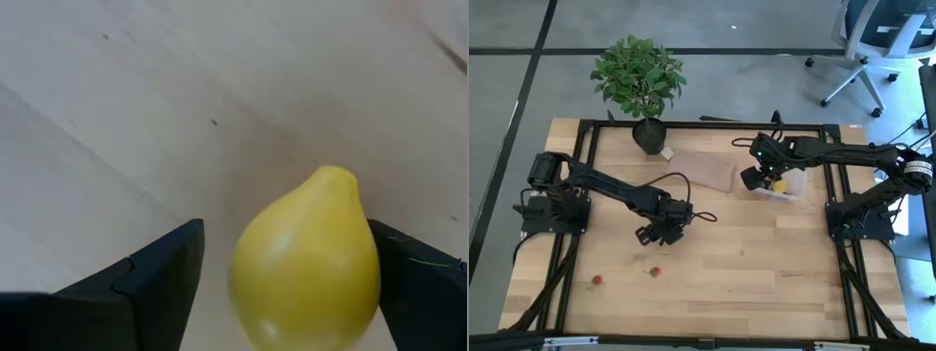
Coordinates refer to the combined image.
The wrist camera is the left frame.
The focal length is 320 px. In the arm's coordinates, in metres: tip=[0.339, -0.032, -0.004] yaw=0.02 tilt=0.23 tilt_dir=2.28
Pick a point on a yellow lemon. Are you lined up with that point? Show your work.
Yellow lemon: at (304, 263)
Spot straight below the gripper: (285, 233)
Gap right in the image ≈ 0.007 m
Gap up in the image ≈ 0.004 m
Image right, in the arm's axes = (cos(yaw), sin(yaw)) = (cos(0.02), sin(0.02)) = (1.000, 0.020)
Image up, in the arm's axes = (-sin(yaw), cos(yaw)) = (-0.020, 1.000)
Move = gap right × image right + gap up × image up = 0.007 × (1.000, 0.020) + 0.004 × (-0.020, 1.000) = (0.007, 0.004) m
Goal = tip + move = (0.339, -0.032) + (0.007, 0.004) = (0.346, -0.028) m
Length of the move = √(0.007² + 0.004²) = 0.008 m
Lined up (within 0.02 m)? 0.008 < 0.02, so yes
